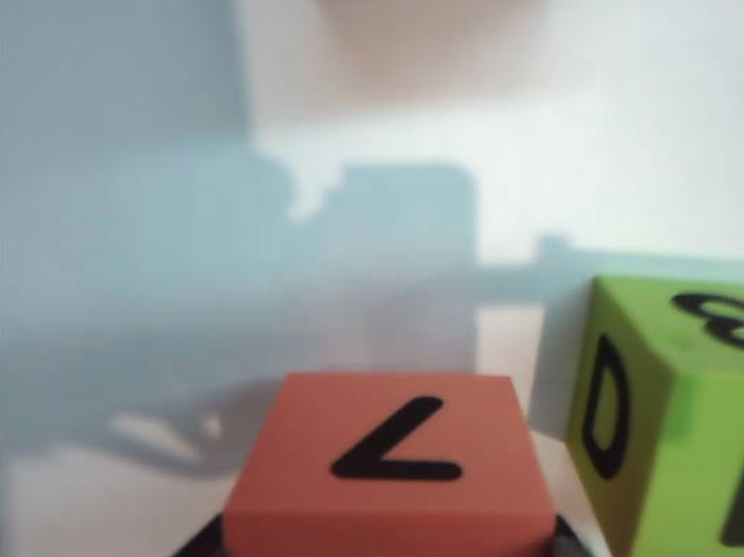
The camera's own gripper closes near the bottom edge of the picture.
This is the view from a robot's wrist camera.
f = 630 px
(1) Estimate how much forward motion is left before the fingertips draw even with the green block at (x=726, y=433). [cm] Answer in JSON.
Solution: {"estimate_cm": 2.7}
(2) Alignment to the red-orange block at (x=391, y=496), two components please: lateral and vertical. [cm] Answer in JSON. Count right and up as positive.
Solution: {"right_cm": 0.1, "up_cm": 0.8}
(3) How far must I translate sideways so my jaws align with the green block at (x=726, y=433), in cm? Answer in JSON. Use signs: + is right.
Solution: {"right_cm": 6.1}
